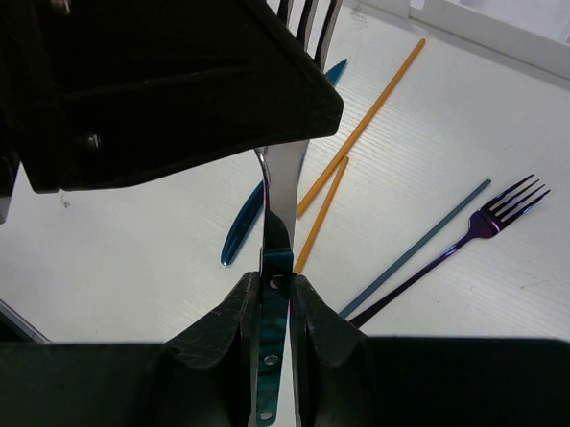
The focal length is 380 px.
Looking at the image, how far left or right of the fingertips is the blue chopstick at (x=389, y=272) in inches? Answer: 3.8 to the right
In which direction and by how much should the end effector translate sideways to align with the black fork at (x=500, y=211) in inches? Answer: 7.0 to the right
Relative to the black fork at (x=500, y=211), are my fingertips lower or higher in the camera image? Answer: lower
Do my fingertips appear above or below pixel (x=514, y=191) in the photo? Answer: below
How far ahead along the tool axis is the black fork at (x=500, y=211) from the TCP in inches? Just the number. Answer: 4.9
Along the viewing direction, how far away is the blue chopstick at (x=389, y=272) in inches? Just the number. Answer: 12.4
